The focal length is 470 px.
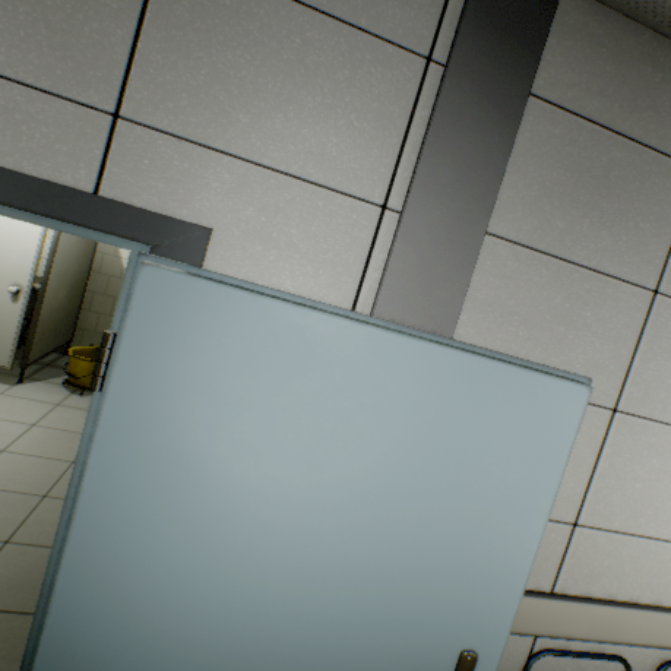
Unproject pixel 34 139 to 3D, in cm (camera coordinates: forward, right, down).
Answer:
(132, -82, -54)

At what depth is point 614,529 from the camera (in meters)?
1.90

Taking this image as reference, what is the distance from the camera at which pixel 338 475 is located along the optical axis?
149cm

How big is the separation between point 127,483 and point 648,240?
1.95 m

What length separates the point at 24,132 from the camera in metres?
1.31

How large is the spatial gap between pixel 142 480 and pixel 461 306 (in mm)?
1116

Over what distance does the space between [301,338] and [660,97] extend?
1541 mm

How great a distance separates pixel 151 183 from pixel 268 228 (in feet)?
1.15

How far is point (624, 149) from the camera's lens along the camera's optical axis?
61.0 inches

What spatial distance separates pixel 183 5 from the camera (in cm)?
128

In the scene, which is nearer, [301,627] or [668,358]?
[301,627]

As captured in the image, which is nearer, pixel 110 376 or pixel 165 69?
pixel 165 69

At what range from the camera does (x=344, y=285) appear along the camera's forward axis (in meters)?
1.52

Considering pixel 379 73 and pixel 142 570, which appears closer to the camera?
pixel 379 73

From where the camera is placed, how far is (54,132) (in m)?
1.32

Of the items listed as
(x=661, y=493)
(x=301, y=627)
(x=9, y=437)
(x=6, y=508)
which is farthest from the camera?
(x=9, y=437)

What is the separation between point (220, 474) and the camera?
4.82 ft

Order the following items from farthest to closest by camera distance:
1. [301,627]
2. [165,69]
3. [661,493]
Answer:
1. [661,493]
2. [301,627]
3. [165,69]

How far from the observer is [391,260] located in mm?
1495

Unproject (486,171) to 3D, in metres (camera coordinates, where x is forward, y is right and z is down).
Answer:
(1.47, 0.50, -0.55)

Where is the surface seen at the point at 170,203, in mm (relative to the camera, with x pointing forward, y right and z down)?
(1399, -480, -393)

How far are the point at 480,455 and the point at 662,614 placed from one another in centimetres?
131

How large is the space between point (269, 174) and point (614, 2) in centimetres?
127
